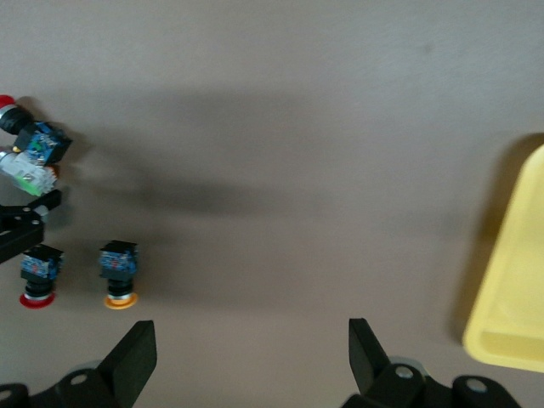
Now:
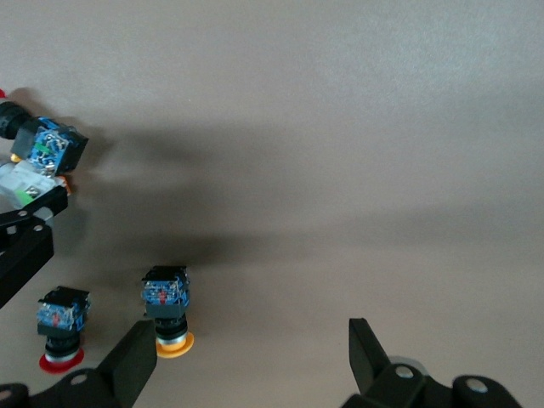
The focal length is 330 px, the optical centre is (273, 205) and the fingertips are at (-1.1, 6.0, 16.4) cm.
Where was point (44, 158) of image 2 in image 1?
[37, 153]
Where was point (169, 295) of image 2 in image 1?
[119, 263]
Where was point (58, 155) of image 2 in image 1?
[47, 152]
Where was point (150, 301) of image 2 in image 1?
[105, 265]
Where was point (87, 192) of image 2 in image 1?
[69, 179]
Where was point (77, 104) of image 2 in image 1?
[67, 114]
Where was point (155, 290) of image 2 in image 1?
[110, 258]
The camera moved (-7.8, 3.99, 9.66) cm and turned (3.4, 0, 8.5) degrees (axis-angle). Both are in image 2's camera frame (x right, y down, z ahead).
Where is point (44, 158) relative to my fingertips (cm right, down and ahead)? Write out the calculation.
In image 1: (37, 153)
Lens distortion: small
Corrected for the turn = (37, 153) rotated by (-3.4, 0, -8.5) degrees = (34, 208)
Parallax in y = 208 - 158 = 50 px
Pixels from centre = 208 - 205 = 3 px
Depth = (focal length * move down - pixels from centre * move ahead) / parallax = (330 * 3.99 - 3 * 9.66) / 50 = (1316.7 - 28.98) / 50 = 1287.72 / 50 = 25.8 cm
Right of the camera ≈ -18.2 cm
Down from the camera ≈ -3.7 cm
Offset = (right, down, depth) - fingertips = (-18.2, -3.7, 25.8) - (-1.1, 6.0, 16.4) = (-17.1, -9.7, 9.4) cm
If I closed now, would that point be between the fingertips? no
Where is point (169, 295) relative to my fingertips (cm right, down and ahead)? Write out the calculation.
In image 1: (119, 263)
Lens distortion: small
Corrected for the turn = (119, 263) rotated by (-3.4, 0, -8.5) degrees = (129, 306)
Parallax in x = 129 - 169 = -40 px
Pixels from centre = 129 - 273 = -144 px
Depth = (focal length * move right - pixels from centre * move ahead) / parallax = (330 * (-7.8) - (-144) * 9.66) / (-40) = (-2574 - (-1391.04)) / (-40) = -1182.96 / (-40) = 29.6 cm
Right of the camera = (x - centre x) * depth / focal length = (169 - 273) * 29.6 / 330 = -9.3 cm
Down from the camera = (y - centre y) * depth / focal length = (295 - 205) * 29.6 / 330 = 8.1 cm
Offset = (right, down, depth) - fingertips = (-9.3, 8.1, 29.6) - (-1.1, 6.0, 16.4) = (-8.2, 2.1, 13.2) cm
If I closed now, would that point be between the fingertips? no
